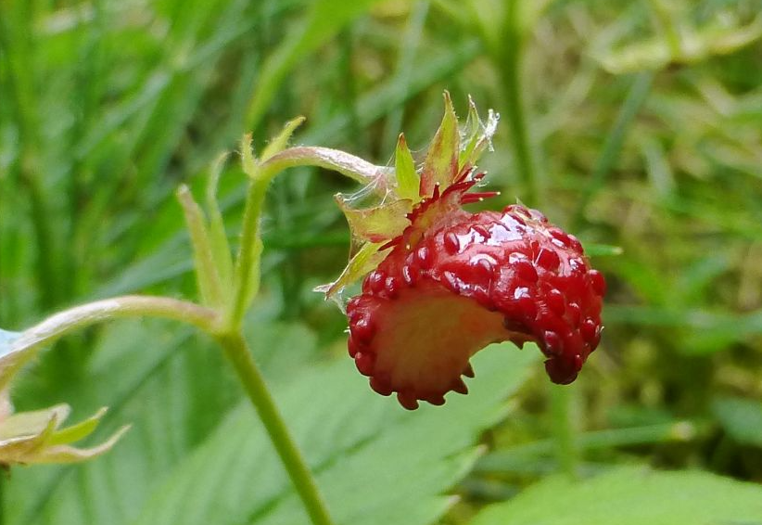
**Please report the distance between the lens and the dried sepal located at column 442, row 153. (Unit: metres)**
Approximately 0.061 meters.

**How far does the camera sit from the bitten strawberry located at column 461, row 277? (Unit: metres)**
Approximately 0.057 meters.

**What depth would a depth sensor at the camera report for pixel column 459, row 354? (Unit: metres)**
Approximately 0.061 meters.

**How far back from the lens is the fruit stem located at column 247, row 255? (Unit: metres)**
Approximately 0.066 meters.

**how far away is the hairy stem located at column 114, row 312 from the camera in this shot
(Unit: metres)**
Approximately 0.066 meters.

**Is the camera closer to pixel column 229, row 444 than to pixel column 437, row 261?**
Nope.

**How far does the bitten strawberry located at column 461, row 277 sit from the fruit stem located at column 247, row 255? (Unit: metres)**
Approximately 0.014 meters.

